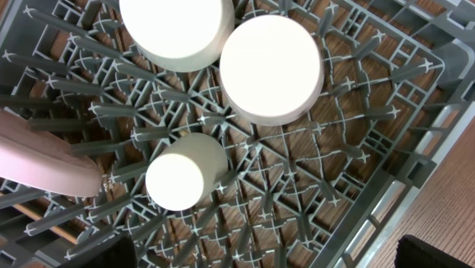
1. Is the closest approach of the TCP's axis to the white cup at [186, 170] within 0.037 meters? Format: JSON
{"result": false}
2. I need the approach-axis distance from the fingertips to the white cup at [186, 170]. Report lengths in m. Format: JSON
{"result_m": 0.153}
